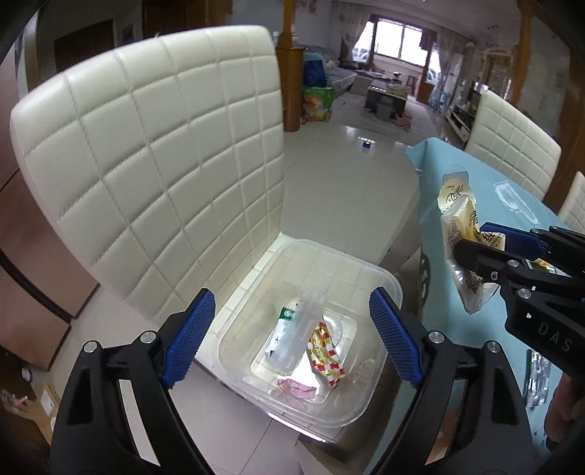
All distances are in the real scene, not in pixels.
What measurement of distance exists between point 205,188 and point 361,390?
375 mm

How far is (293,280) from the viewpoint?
0.491 metres

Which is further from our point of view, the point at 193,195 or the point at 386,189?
the point at 386,189

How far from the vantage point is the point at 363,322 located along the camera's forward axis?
0.446 m

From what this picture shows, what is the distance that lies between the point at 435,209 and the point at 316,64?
8.307 feet

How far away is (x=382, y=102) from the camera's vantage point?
8.285 feet

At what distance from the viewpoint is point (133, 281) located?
210 millimetres

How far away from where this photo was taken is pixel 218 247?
0.370m

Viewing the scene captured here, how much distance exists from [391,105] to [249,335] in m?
3.192

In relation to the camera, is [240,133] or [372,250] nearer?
[240,133]

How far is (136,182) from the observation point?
190 millimetres

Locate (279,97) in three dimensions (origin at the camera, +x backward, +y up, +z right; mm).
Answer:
(-338, 237, -21)

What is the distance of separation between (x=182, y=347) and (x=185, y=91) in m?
0.261

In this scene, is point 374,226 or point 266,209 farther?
point 374,226

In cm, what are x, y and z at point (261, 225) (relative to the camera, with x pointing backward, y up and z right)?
(-48.3, 1.9, -6.5)

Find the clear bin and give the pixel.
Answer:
[366,291]

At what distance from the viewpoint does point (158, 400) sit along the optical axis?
4.2cm

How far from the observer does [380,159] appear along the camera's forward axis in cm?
186.5
